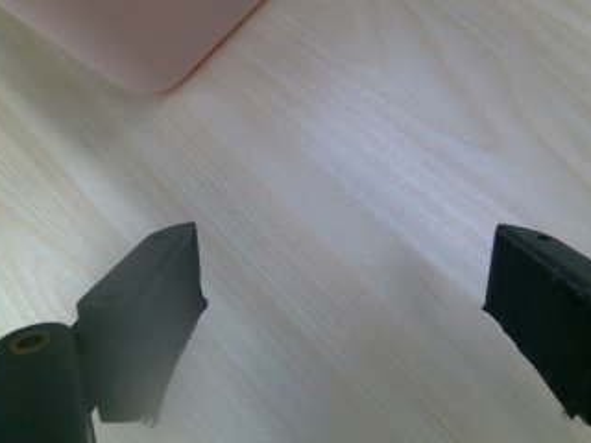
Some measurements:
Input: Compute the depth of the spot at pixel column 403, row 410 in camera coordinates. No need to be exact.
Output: Maybe 0.15 metres.
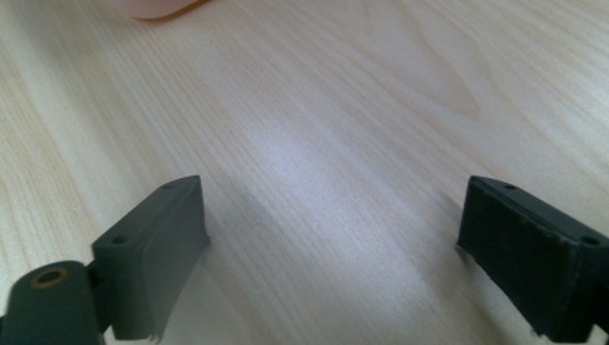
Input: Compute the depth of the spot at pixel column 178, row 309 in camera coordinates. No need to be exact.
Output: Maybe 0.10 metres.
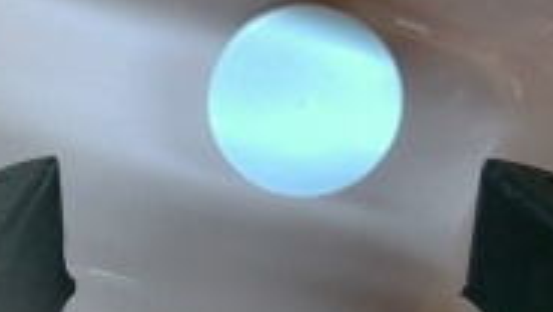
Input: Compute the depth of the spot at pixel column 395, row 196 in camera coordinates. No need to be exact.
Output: Maybe 0.20 metres.
